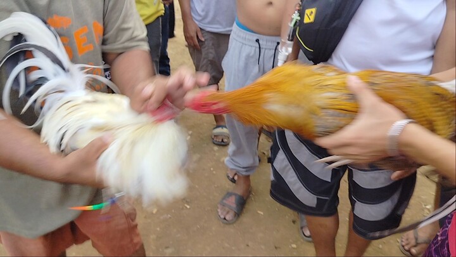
depth from camera for the gray sweatpants near (239, 75)
In m, please. Digits only.
=> 3.36
